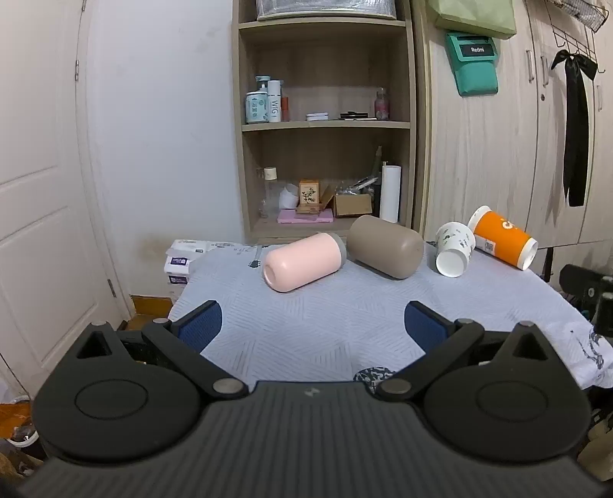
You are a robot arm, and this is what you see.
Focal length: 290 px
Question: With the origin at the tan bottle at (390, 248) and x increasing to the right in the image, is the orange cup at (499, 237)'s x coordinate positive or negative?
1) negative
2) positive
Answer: 2)

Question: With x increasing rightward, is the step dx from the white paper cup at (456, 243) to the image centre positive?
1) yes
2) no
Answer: 2)

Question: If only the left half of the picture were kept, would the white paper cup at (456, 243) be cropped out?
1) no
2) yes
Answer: 2)

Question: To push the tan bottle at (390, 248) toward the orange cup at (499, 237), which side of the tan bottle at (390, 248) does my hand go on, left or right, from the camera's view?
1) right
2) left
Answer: 2)

